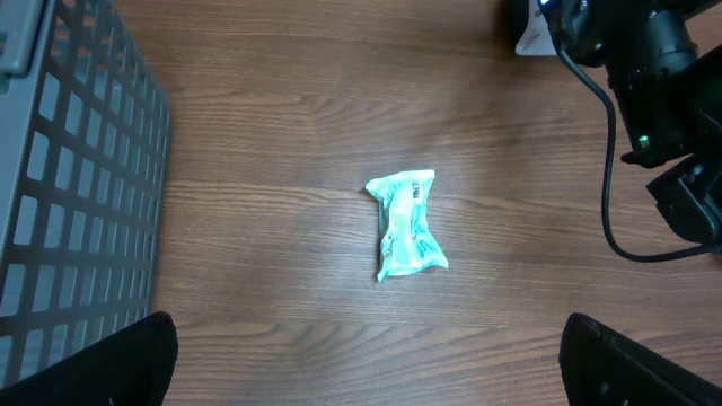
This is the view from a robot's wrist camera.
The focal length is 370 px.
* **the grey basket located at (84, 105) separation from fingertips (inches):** 10.2
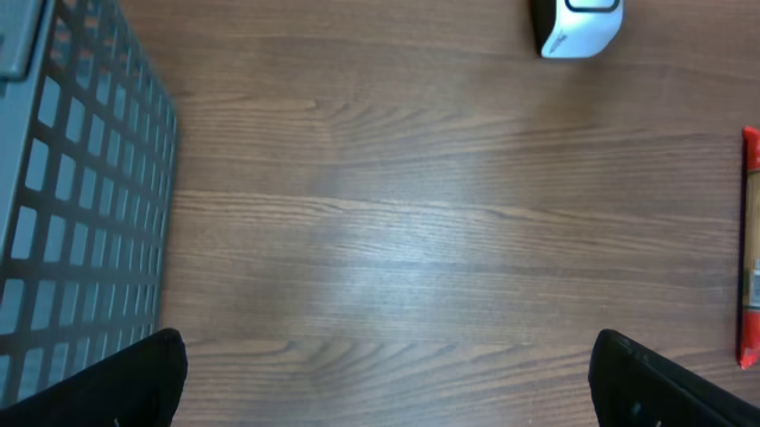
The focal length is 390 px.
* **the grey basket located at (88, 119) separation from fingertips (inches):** 10.2
